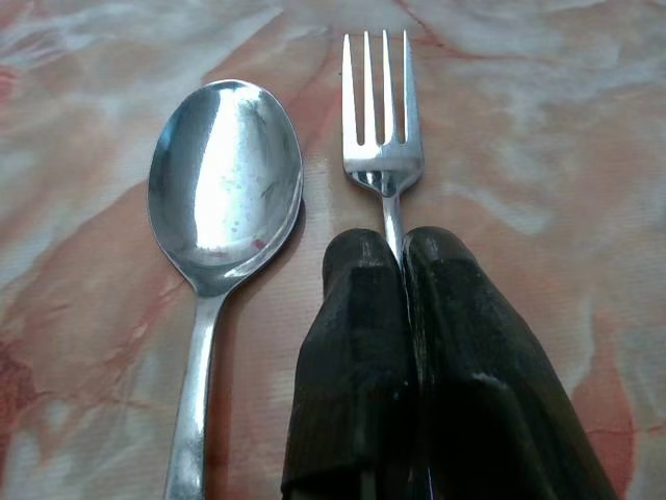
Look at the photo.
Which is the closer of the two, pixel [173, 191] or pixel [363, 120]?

pixel [173, 191]

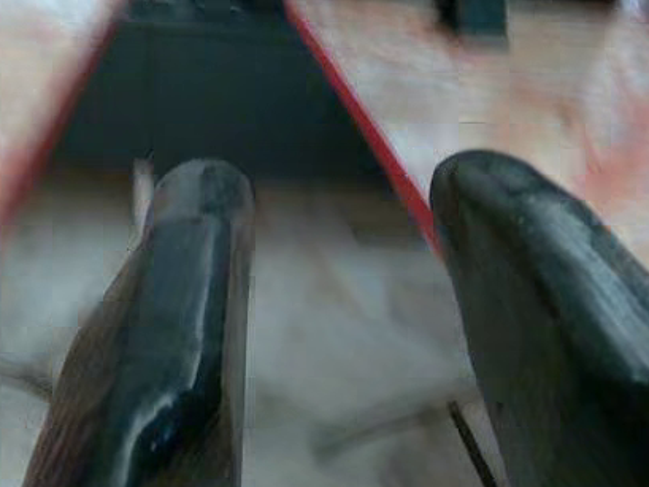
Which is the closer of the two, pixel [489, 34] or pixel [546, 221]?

pixel [546, 221]

